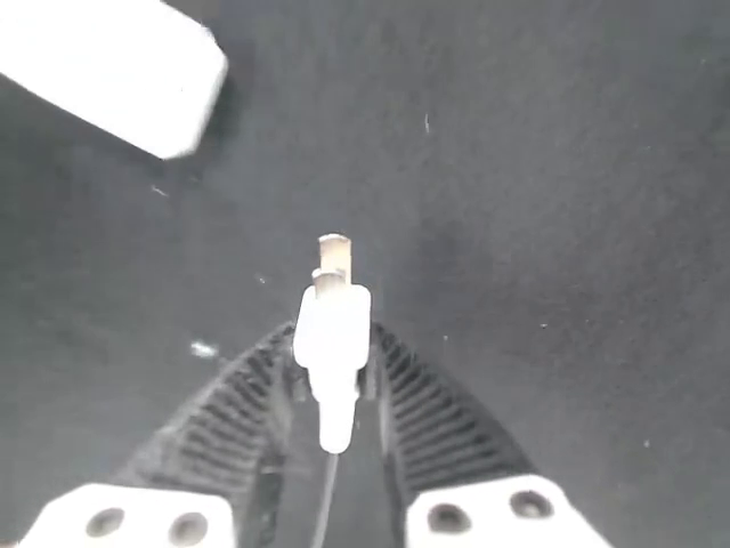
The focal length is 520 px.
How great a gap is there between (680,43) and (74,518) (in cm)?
17.7

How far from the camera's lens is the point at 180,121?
12.6 cm

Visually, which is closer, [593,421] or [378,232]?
[378,232]

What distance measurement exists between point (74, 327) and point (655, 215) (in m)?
0.18

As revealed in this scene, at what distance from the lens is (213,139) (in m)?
0.14

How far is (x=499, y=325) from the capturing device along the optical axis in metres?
0.17

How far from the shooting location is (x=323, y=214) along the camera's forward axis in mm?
152

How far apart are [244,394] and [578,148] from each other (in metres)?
0.12

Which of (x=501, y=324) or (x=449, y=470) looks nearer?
(x=449, y=470)

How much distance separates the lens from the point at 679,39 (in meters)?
0.14

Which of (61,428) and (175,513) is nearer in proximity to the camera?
(175,513)

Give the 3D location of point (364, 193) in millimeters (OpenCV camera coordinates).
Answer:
(2, -21, 151)

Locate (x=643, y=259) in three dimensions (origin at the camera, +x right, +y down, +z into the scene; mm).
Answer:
(90, -2, 164)

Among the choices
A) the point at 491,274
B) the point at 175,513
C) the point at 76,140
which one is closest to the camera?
the point at 175,513

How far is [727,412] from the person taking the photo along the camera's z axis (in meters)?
0.18

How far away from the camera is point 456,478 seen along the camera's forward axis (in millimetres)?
81

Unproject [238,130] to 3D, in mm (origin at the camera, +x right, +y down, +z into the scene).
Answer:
(-33, -37, 144)

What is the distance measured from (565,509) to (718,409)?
0.486ft

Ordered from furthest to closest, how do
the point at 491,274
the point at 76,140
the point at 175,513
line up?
the point at 491,274
the point at 76,140
the point at 175,513

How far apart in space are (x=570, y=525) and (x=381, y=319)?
9.7 centimetres

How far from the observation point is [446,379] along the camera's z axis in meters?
0.10

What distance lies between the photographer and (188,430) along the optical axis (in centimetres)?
8.9
